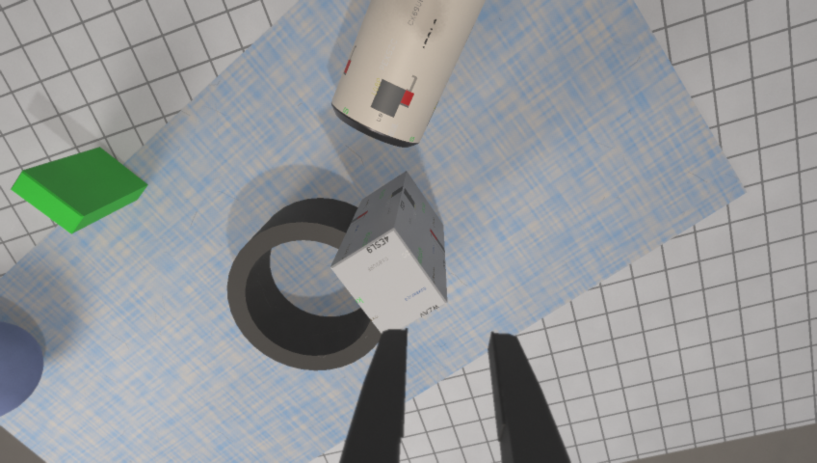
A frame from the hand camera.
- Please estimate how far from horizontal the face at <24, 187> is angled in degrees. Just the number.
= 0
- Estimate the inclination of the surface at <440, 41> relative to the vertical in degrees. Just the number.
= 57
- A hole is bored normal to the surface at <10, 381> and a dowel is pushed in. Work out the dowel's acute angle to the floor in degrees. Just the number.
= 25
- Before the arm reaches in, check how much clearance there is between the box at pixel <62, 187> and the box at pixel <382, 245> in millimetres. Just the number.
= 139
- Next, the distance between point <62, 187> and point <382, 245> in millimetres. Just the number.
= 184
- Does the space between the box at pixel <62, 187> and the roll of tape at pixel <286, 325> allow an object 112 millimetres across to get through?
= no
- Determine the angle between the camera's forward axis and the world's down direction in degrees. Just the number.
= 20
